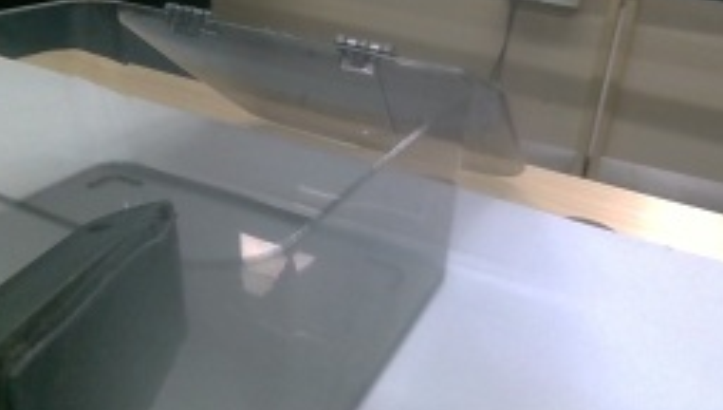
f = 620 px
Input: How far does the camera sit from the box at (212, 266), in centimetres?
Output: 14.3 centimetres
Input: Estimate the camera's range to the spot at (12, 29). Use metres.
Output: 0.318 metres
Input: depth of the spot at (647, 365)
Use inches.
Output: 9.8 inches
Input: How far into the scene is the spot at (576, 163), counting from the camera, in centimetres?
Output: 148.1 centimetres
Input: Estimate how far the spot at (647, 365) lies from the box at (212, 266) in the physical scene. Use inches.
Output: 7.6 inches
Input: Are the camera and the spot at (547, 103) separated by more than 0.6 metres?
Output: Yes
